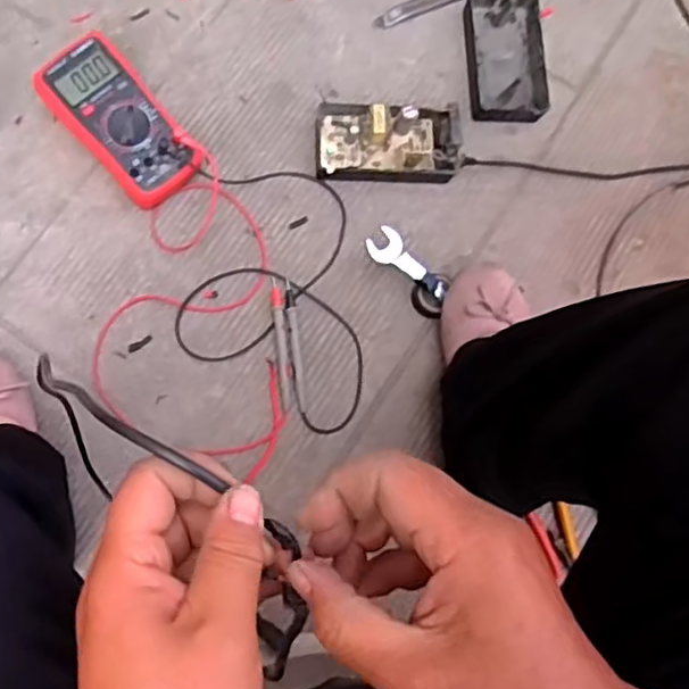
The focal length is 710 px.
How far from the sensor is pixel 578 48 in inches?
35.10

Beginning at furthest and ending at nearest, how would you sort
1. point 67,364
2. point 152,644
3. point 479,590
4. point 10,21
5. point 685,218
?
point 685,218, point 10,21, point 67,364, point 479,590, point 152,644

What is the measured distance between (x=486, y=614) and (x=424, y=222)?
1.976 feet

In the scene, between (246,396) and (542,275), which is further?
(542,275)

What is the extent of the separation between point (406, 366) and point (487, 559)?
512 mm

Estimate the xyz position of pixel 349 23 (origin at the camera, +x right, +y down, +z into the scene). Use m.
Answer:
(-0.002, -0.369, 0.844)

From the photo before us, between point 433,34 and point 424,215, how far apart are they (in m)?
0.227

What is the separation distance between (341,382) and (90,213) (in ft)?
1.066

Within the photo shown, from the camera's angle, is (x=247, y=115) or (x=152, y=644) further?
(x=247, y=115)

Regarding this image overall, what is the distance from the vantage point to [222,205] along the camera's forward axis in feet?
2.483

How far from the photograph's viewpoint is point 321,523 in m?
0.276

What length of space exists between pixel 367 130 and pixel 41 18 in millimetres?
395

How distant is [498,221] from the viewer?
2.688ft

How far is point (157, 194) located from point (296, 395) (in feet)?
0.834

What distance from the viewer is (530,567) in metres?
0.253

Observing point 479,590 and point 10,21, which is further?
point 10,21

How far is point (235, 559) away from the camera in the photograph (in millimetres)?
249

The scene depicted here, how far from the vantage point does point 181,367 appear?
0.711m

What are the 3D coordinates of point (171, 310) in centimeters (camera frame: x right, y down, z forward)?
(-18.5, -3.4, 72.2)

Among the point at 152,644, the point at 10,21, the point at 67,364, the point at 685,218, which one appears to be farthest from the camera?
the point at 685,218

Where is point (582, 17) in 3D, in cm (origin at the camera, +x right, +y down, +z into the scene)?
(26.3, -37.6, 90.1)

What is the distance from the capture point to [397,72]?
0.842 m

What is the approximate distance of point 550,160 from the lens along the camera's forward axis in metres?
0.851
